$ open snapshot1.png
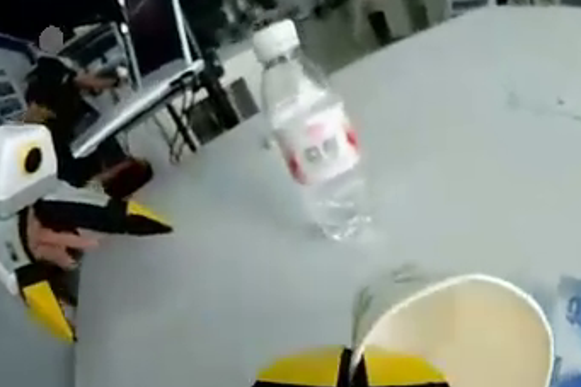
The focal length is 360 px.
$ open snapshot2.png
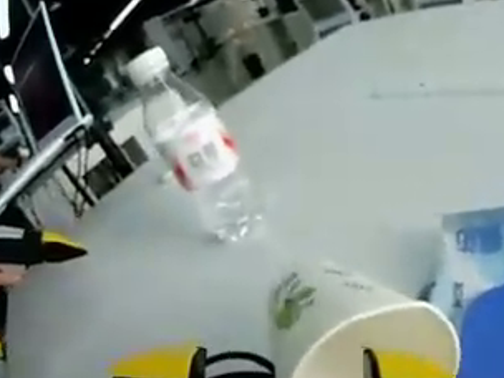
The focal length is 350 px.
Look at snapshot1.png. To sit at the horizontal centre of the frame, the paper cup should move left.
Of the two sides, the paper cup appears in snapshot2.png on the right.
